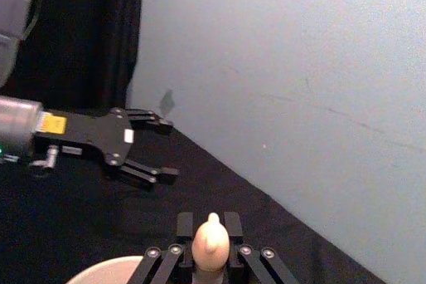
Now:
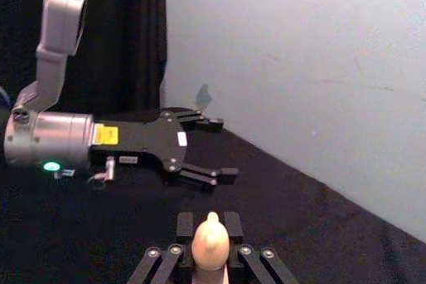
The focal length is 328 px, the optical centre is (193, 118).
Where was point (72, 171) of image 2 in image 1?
[15, 157]
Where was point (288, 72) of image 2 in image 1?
[247, 86]
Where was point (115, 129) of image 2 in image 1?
[63, 119]
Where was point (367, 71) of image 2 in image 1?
[315, 91]
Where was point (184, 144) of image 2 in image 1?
[130, 141]
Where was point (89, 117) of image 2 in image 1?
[37, 105]
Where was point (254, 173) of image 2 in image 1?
[204, 179]
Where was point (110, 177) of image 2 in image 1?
[50, 165]
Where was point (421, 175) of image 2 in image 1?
[353, 193]
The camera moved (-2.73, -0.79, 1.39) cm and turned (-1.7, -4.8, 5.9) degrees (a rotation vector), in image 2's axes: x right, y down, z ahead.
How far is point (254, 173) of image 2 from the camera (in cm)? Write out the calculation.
Same point in image 1: (204, 179)
Lens distortion: small
Without the rotation = (204, 179) rotated by (1.7, 4.8, -5.9) degrees = (237, 167)
Parallax in x = 237 - 254 = -17 px
Pixels from centre = 237 - 193 = 44 px
Depth = (focal length * move right - pixels from centre * move ahead) / parallax = (328 * (-2.73) - 44 * 1.39) / (-17) = (-895.44 - 61.16) / (-17) = -956.6 / (-17) = 56.3 cm
